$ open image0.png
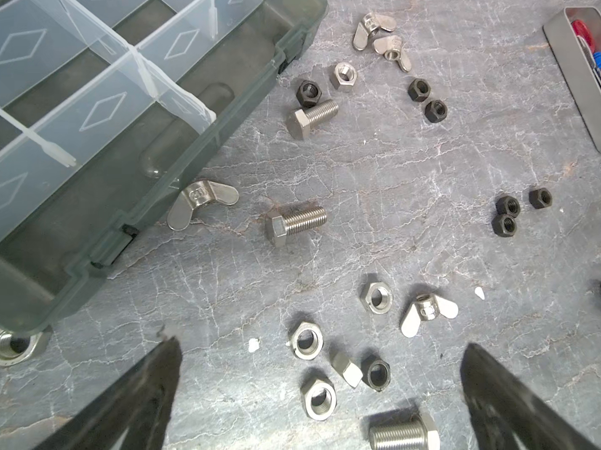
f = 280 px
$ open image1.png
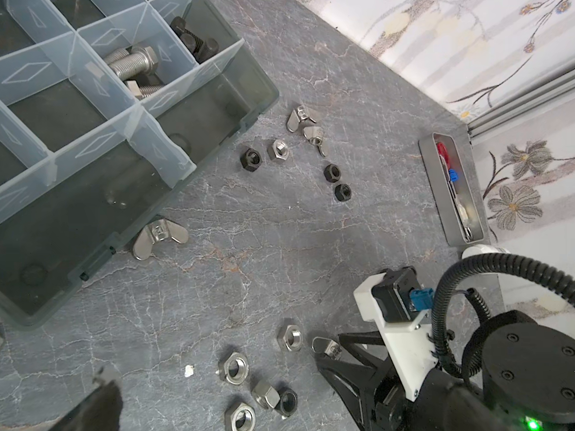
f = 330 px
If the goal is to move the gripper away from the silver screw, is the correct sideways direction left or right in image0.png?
left
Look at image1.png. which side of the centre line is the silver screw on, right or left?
left
